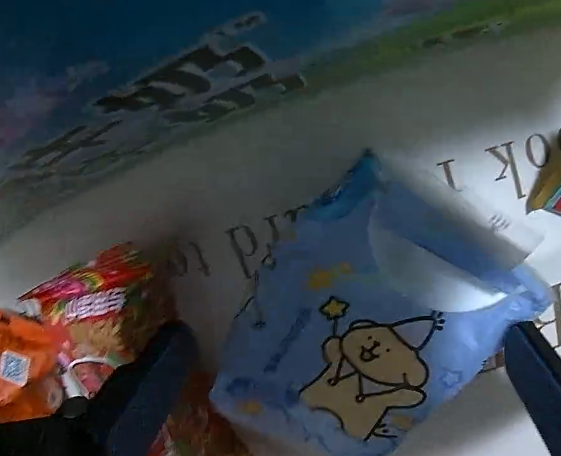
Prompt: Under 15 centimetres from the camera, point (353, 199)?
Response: Yes

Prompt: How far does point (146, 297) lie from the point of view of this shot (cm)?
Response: I'd say 13.2 centimetres.

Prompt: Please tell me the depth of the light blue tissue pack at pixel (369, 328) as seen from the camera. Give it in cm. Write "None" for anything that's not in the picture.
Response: Estimated at 10.6 centimetres.

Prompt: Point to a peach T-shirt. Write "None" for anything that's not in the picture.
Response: None

